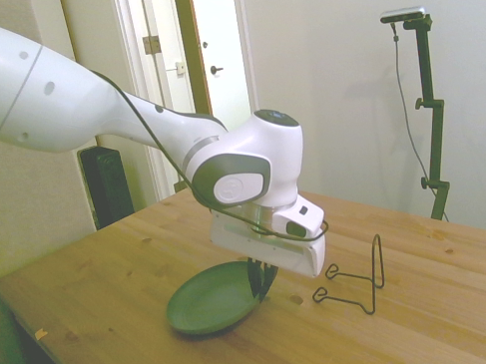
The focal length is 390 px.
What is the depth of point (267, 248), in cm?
62.4
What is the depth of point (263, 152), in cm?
53.1
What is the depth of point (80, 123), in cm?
40.7
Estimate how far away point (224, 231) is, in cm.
64.8
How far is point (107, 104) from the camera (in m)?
0.451
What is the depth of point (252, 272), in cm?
66.1
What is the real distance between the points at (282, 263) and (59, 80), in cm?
42.0
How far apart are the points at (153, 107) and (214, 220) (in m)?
0.218
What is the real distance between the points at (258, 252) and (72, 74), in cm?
39.2
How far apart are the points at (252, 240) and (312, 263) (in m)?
0.103
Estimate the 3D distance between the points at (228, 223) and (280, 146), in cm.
19.0
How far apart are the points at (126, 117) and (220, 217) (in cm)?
22.6
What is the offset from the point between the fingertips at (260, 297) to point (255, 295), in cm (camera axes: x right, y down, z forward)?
-0.8, -0.9, -1.2
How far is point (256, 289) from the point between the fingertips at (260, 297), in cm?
2.8
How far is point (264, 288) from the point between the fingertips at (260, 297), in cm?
3.7
